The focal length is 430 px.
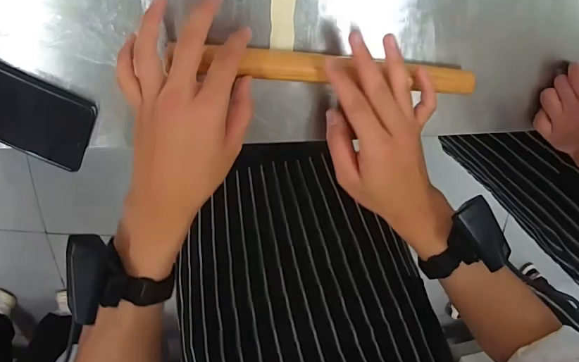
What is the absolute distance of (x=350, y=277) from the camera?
23.82 inches

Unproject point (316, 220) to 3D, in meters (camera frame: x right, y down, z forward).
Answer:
(0.043, 0.064, 0.696)

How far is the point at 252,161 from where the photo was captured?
0.838 meters

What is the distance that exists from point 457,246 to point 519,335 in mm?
128

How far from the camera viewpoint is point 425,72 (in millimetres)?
383

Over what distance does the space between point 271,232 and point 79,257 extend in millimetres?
408

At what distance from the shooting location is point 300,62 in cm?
36.8

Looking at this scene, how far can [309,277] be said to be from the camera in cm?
60.2

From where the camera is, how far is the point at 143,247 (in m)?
0.331

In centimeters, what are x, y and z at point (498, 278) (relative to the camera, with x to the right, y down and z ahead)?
(20.6, 10.5, 39.1)

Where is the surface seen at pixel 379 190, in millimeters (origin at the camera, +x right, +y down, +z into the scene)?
(80, 9, 382)

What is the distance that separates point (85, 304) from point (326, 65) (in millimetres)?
281

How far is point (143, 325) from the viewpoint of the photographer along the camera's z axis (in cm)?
35.4

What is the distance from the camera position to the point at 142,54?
12.01 inches

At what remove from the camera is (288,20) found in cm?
36.9
